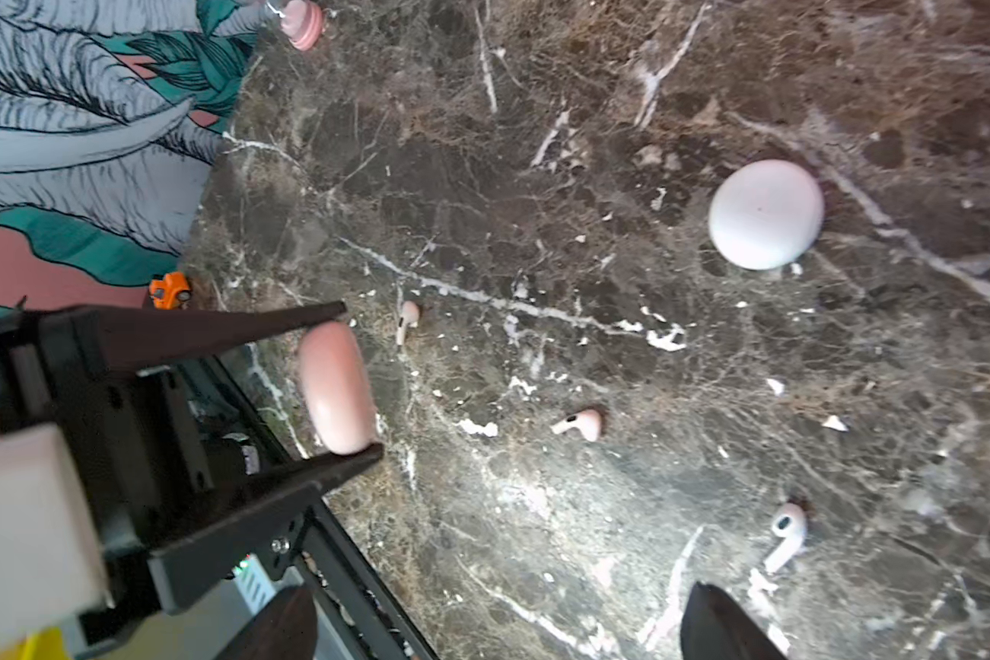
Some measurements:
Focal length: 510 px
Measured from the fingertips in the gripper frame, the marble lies 20.4 centimetres to the right, 9.5 centimetres up and 19.5 centimetres forward.
